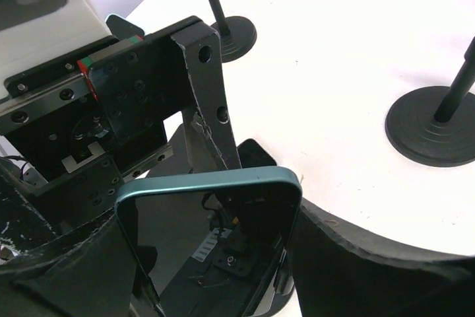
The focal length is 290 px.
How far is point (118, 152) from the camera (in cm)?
17.1
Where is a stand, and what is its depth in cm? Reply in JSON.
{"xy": [235, 28], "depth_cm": 54.7}
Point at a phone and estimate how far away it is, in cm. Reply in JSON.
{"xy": [212, 218], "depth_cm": 11.5}
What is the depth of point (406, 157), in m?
0.354
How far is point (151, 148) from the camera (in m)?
0.188
